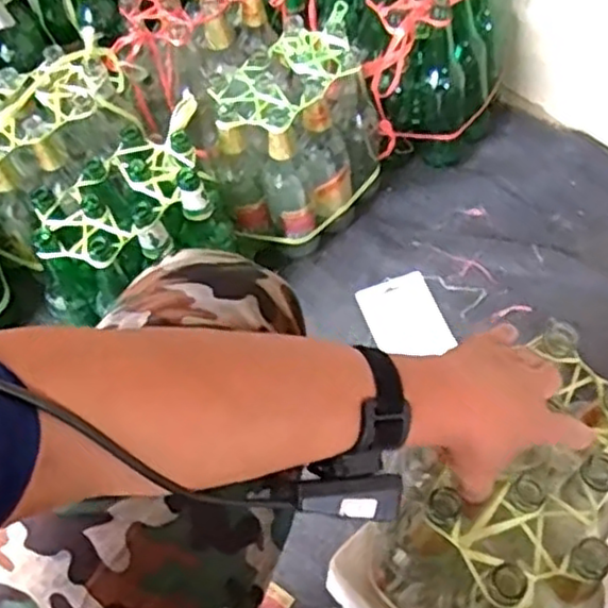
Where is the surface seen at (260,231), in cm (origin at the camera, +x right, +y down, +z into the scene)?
(-6.3, -10.7, 108.5)

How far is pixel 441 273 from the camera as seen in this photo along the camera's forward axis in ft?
3.637

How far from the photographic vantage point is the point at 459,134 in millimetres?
1170

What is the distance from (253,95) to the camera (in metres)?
0.969

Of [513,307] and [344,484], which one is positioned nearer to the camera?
[344,484]

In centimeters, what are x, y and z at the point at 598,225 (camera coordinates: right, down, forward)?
(45.6, -12.1, 113.6)

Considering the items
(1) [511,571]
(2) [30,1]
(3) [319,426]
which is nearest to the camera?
(3) [319,426]

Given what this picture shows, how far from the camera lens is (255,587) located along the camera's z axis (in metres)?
0.501

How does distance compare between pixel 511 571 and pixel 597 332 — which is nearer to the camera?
pixel 511 571

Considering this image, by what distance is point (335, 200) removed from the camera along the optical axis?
3.546ft

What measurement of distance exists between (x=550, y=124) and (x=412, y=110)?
0.853 ft

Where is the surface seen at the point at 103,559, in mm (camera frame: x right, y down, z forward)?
(-115, 147, 429)

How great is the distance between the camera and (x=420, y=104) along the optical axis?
1.133 m

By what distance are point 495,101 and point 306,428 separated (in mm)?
981

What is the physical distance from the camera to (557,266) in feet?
3.611

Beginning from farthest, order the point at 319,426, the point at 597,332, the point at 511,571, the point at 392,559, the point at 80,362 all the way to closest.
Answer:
the point at 597,332
the point at 392,559
the point at 511,571
the point at 319,426
the point at 80,362

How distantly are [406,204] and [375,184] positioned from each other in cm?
5.8

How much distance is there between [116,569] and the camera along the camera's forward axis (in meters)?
0.431

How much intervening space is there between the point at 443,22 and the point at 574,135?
0.344 meters

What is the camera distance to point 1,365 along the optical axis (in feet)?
1.133

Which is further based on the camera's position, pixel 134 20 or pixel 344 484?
pixel 134 20

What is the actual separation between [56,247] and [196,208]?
0.563 feet

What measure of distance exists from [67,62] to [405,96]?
1.614 feet
